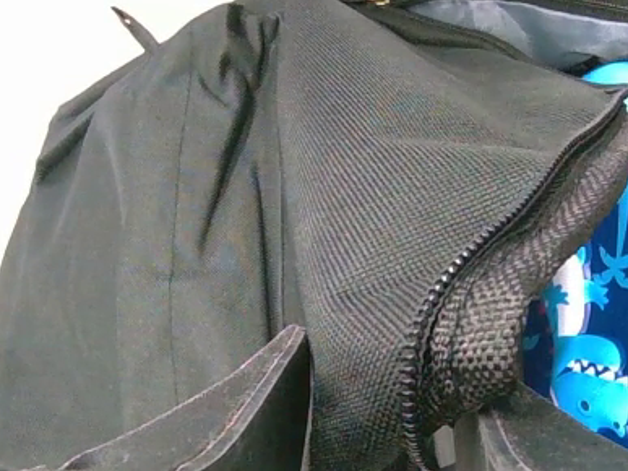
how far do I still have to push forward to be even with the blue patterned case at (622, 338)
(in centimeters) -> 5.0 cm
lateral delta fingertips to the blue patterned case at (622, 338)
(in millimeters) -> Right 87 mm
